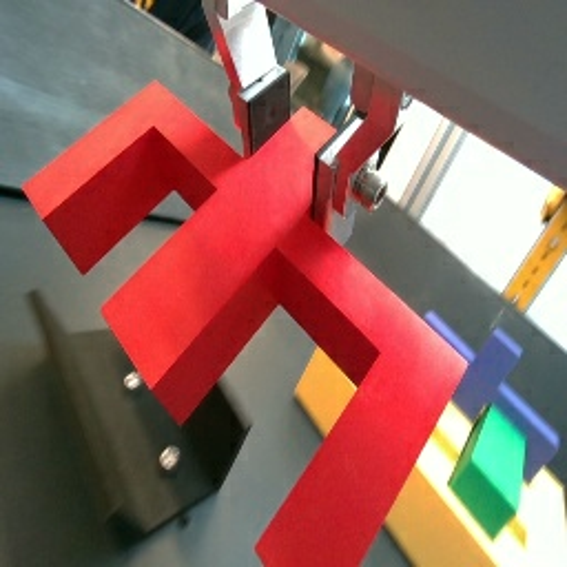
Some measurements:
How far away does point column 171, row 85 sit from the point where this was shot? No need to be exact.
47 centimeters
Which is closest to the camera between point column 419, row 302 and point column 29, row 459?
point column 29, row 459
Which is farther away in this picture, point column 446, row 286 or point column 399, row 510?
point column 446, row 286
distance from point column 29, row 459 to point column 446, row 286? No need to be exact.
54 centimeters
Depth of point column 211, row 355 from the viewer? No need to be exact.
12 centimeters
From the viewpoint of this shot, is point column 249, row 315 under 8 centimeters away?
no
